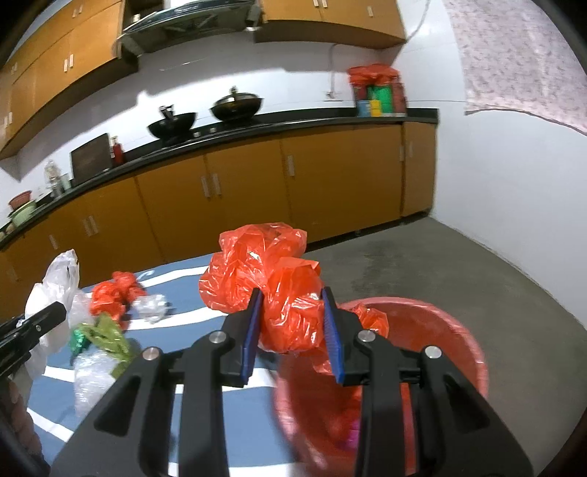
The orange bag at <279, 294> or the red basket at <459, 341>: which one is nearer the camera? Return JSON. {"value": "orange bag"}
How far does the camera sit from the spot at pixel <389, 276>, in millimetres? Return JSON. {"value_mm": 1088}
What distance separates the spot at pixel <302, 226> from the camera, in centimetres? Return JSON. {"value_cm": 128.0}
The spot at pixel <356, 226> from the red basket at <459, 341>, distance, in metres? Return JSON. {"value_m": 1.193}
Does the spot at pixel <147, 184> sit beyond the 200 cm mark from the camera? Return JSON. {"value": false}
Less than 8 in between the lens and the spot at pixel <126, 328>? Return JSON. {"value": false}
